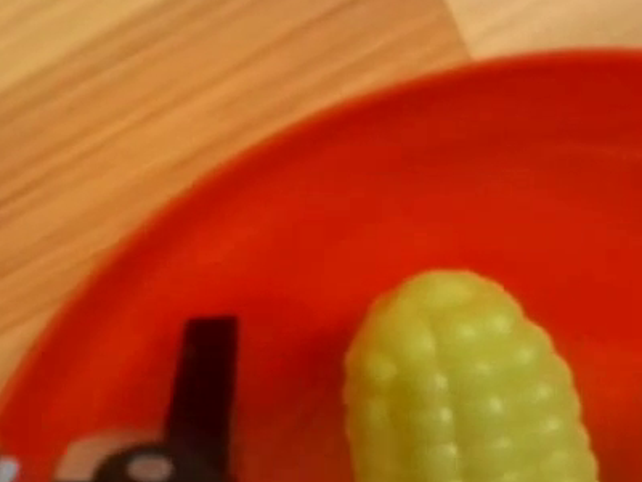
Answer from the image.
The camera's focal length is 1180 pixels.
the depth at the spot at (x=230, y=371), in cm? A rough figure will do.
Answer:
14 centimeters
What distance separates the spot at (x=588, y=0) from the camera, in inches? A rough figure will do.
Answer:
7 inches
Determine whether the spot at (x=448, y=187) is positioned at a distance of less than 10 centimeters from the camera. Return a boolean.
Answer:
false
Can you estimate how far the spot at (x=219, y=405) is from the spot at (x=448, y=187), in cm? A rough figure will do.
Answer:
5 centimeters
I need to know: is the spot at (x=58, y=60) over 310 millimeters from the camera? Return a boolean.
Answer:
false
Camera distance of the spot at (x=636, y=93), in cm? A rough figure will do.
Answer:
16 centimeters
